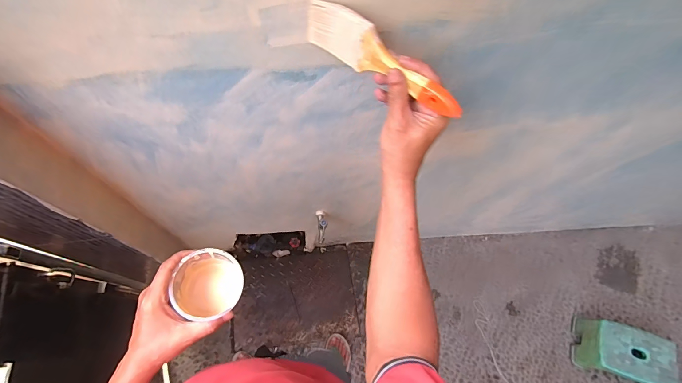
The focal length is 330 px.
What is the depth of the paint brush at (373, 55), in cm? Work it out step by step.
Edge pixels: (307, 13), (461, 108)
Physical size parallel to the image plane ≈ 20.5 cm
Size in the image = sqrt((461 - 307)^2 + (108 - 13)^2) = 181 px
Distance = focal length * physical size / size in the image = 330 * 20.5 / 181 = 37.4 cm
